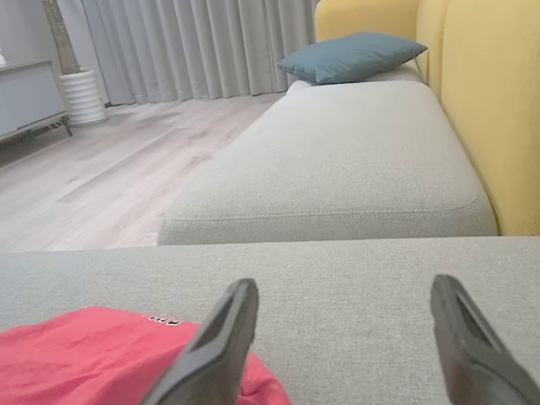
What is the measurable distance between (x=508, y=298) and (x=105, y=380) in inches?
11.83

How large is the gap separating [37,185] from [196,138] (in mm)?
869

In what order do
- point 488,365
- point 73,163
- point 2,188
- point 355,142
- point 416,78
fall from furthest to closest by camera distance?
point 73,163 > point 2,188 > point 416,78 > point 355,142 > point 488,365

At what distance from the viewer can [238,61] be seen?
3.897 m

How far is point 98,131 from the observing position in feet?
10.773

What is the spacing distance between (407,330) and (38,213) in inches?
73.99

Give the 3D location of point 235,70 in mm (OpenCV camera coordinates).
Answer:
(-280, -1117, 3927)

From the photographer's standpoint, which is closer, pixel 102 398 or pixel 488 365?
pixel 488 365

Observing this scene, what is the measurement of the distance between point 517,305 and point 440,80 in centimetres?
135.2

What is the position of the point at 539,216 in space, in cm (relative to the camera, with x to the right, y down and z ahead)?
(36.7, 1.7, 54.1)

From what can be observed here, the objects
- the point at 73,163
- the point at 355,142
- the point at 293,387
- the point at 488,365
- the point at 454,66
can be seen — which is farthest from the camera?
the point at 73,163

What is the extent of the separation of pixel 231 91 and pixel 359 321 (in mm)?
3850

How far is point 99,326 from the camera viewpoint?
0.329 metres

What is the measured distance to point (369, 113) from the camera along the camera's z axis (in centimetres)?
111.4

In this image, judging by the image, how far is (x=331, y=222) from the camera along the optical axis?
65.8 cm

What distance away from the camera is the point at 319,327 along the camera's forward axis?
334mm

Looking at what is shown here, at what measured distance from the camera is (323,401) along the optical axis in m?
0.267

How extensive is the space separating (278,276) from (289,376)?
0.466 feet

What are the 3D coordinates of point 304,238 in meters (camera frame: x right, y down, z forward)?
(0.053, 0.057, 0.670)

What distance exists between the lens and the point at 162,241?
75.3 centimetres

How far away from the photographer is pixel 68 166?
2.509m

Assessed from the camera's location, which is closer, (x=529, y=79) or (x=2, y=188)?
(x=529, y=79)

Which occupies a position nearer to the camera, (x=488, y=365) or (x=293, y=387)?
(x=488, y=365)
